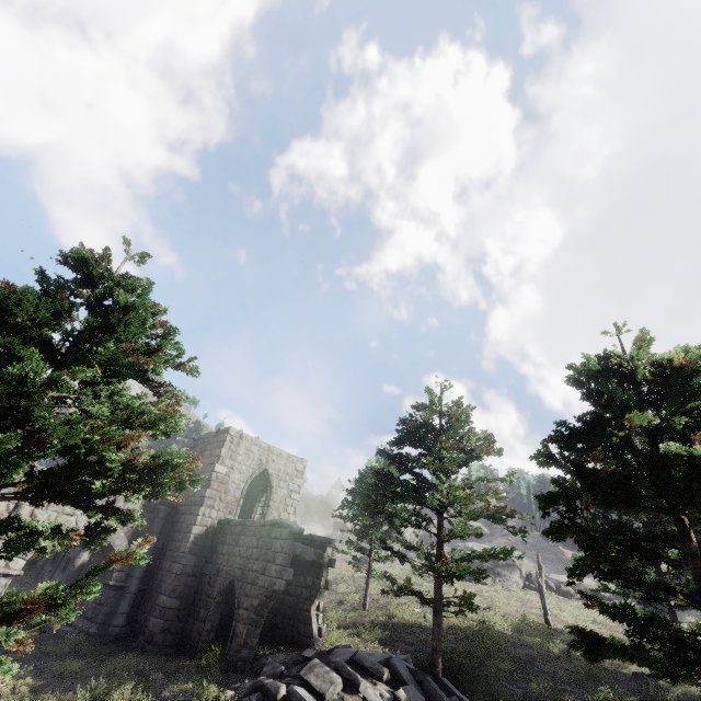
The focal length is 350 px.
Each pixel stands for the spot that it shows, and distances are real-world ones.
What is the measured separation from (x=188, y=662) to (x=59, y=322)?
46.7 feet

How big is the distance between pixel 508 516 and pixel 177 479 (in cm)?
1256

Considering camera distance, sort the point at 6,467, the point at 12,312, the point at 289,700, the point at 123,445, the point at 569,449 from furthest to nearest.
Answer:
the point at 289,700 → the point at 569,449 → the point at 12,312 → the point at 123,445 → the point at 6,467

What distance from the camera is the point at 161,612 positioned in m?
15.1

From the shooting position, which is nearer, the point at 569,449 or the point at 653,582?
the point at 653,582

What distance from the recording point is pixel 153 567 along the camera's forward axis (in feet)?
57.0

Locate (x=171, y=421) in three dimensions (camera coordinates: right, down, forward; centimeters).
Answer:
(-297, 117, 581)

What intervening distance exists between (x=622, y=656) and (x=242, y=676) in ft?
38.3

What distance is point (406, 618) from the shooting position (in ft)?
65.0

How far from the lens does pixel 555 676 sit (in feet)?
47.1

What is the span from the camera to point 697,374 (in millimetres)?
7371

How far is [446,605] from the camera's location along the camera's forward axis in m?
13.1

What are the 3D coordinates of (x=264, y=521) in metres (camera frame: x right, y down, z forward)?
(-3.76, 7.49, 15.32)

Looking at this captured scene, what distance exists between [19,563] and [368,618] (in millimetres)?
16210

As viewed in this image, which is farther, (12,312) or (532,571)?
(532,571)

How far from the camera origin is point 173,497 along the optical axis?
7766mm

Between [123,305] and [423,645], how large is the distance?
19184mm

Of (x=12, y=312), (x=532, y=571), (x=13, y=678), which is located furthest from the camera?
(x=532, y=571)

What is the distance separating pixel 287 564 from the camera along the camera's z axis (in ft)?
44.7

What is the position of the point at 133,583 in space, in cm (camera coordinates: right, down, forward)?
(-1017, 1088, 1639)

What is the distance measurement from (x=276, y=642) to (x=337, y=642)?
107 inches

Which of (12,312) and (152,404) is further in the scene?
(152,404)

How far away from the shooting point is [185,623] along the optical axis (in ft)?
50.6
